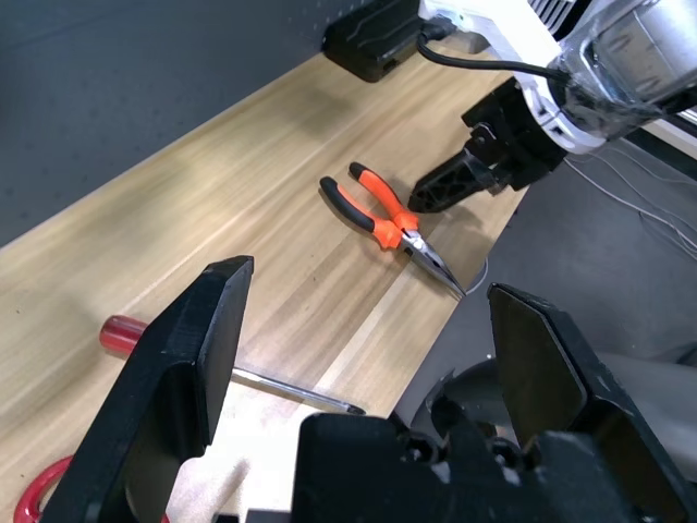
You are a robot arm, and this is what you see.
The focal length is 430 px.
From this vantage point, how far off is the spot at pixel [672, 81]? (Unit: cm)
22 cm
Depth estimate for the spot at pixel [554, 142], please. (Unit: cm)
28 cm
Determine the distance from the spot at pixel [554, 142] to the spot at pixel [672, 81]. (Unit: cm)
7 cm
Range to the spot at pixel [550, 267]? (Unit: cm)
122 cm
